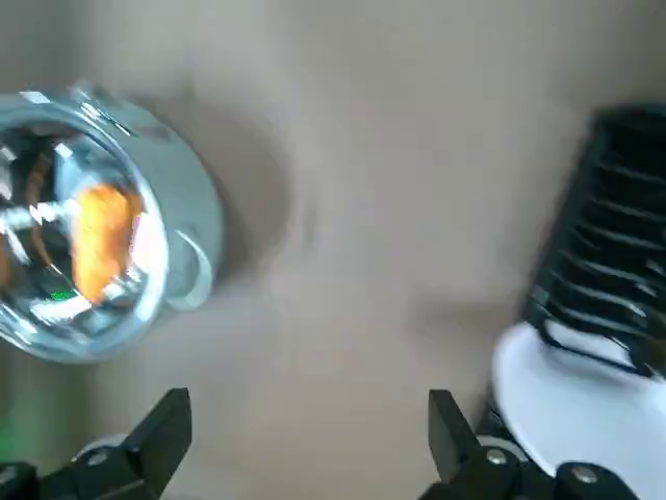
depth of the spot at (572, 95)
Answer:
Somewhere near 385 mm.
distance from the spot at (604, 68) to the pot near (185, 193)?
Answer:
approx 419 mm
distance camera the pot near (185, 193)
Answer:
Maybe 403 mm.
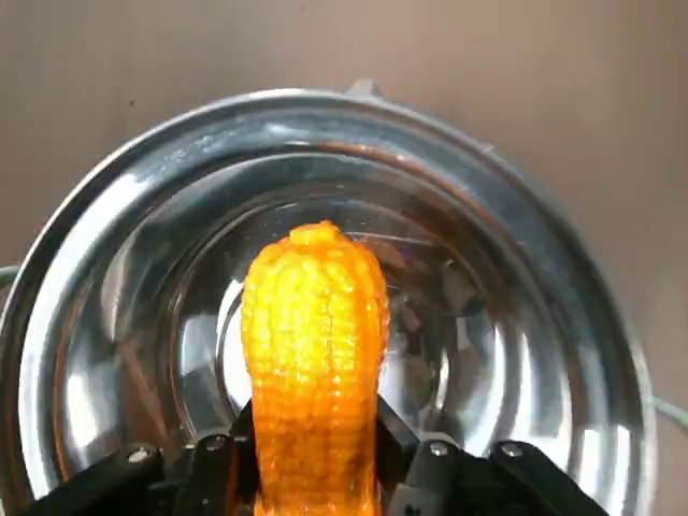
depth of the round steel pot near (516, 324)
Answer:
Somewhere near 177 mm.
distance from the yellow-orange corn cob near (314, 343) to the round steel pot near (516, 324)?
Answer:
approx 100 mm
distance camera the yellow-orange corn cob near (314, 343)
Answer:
Maybe 119 mm.
